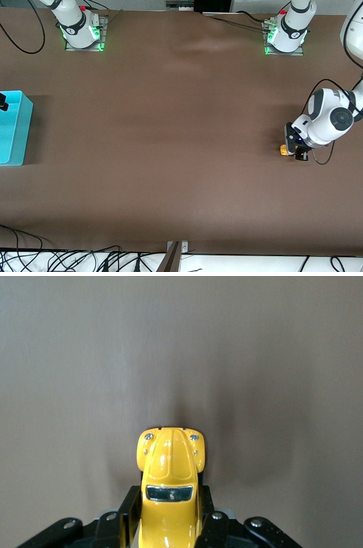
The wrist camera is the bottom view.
The z-distance from the camera to the point at 31,403 is 164 millimetres.
The z-distance from the camera to the glossy yellow beetle car located at 170,494 is 138 millimetres.
The z-distance from the camera to the point at 7,408 is 165 millimetres.
The z-distance from the camera to the point at 197,501 is 145 millimetres.
The z-distance from the camera to the point at 281,393 is 162 millimetres.
